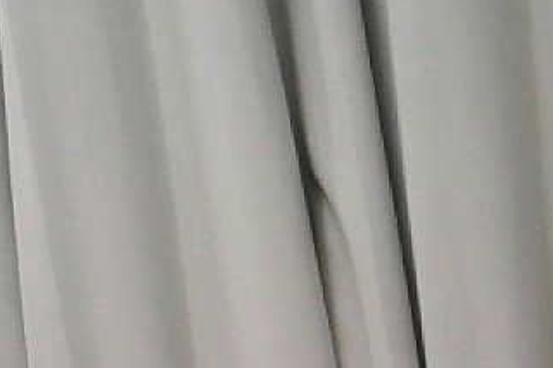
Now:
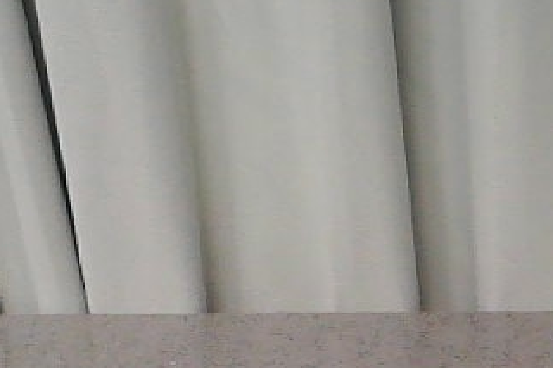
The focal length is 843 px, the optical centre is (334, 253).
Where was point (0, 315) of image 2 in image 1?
out of view
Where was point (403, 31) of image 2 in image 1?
out of view
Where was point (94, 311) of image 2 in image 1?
out of view
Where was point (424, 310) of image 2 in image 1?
out of view
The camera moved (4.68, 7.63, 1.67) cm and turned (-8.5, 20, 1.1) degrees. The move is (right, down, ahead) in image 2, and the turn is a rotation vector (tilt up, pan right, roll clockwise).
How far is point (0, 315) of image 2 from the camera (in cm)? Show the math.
Same point in image 1: out of view, so can't triangulate
Depth ≈ 67.8 cm
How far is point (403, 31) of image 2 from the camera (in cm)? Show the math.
Same point in image 1: out of view, so can't triangulate
Depth ≈ 59.2 cm
